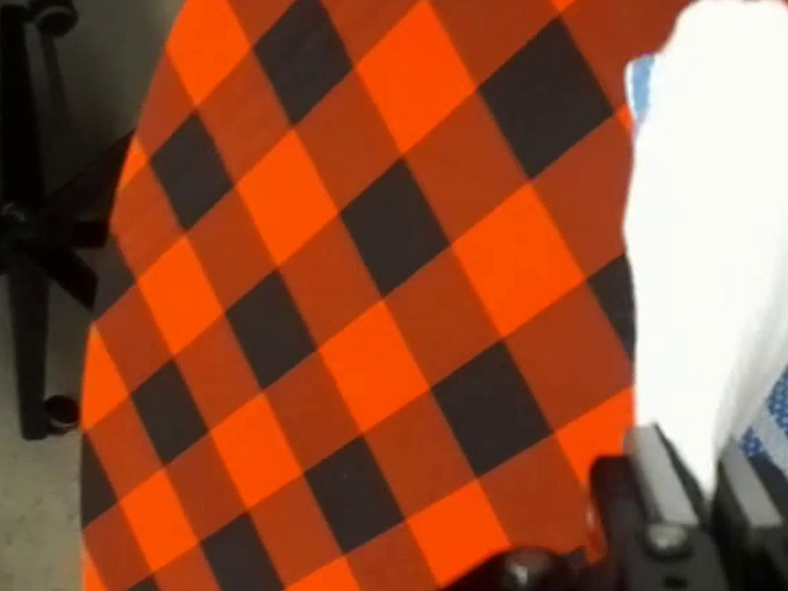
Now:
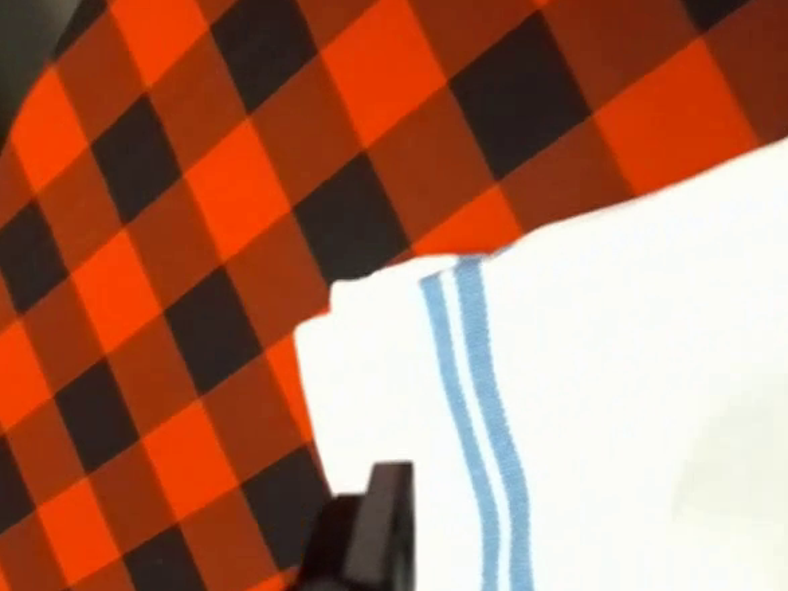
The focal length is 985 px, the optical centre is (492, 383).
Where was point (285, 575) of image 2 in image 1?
[490, 484]
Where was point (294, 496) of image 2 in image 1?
[487, 395]
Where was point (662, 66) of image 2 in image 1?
out of view
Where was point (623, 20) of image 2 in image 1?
out of view
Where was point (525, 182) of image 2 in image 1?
hidden
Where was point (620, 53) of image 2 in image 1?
out of view
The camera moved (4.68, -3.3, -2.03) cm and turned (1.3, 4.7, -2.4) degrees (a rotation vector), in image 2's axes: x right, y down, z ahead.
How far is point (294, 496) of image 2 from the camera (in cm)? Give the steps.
In image 1: (487, 395)
Lens distortion: small
With the camera's turn undone = (487, 395) rotated by (-1.3, -4.7, 2.4) degrees = (405, 416)
Shift in x = 405 - 294 = 111 px
Pixels from centre = 405 - 492 = -87 px
Depth = (focal length * move right - pixels from centre * move ahead) / shift = (985 * 4.68 - (-87) * (-2.03)) / 111 = (4609.8 - 176.61) / 111 = 4433.19 / 111 = 39.9 cm
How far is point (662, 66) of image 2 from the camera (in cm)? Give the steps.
In image 1: out of view, so can't triangulate
Estimated depth: about 30.9 cm
